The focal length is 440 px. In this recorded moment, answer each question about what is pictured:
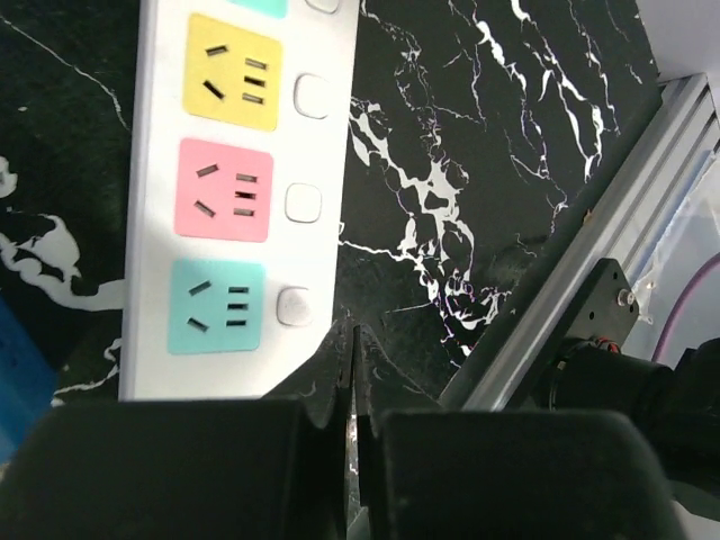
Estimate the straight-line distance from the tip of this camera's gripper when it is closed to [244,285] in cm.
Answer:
4.8

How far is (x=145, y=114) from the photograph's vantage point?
0.473ft

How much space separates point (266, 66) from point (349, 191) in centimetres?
7.5

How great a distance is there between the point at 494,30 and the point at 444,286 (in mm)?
155

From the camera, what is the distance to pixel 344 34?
6.88 inches

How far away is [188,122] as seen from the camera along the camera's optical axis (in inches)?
5.90

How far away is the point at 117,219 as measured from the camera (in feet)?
0.552

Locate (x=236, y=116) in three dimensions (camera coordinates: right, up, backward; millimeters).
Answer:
(-45, 57, -157)

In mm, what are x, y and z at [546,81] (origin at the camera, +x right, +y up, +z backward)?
(122, 127, -288)

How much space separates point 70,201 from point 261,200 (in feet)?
0.228

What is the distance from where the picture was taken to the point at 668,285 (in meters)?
0.396

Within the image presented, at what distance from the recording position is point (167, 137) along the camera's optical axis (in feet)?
0.482

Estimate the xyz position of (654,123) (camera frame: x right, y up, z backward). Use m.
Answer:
(0.264, 0.136, -0.392)

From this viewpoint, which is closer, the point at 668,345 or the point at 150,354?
the point at 150,354

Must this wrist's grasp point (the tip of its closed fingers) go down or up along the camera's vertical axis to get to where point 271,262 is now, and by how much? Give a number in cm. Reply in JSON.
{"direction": "up", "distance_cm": 2.4}

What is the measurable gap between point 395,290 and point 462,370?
93mm

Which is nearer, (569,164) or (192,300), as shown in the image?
(192,300)

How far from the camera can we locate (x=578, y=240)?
0.352 meters

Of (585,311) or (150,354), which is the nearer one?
(150,354)

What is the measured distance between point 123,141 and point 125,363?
84 millimetres

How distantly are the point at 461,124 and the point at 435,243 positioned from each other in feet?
0.233

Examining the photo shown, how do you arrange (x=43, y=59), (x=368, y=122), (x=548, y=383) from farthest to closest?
1. (x=548, y=383)
2. (x=368, y=122)
3. (x=43, y=59)

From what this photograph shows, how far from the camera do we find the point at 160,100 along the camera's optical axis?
14.5 centimetres

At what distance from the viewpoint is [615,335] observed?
34.7 centimetres

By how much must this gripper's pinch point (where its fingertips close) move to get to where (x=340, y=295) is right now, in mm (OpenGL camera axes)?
(-9, 9, -74)

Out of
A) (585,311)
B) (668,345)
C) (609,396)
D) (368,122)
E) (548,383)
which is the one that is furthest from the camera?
(668,345)

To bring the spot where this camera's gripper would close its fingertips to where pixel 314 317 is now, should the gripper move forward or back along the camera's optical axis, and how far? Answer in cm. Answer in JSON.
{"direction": "forward", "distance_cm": 3.4}
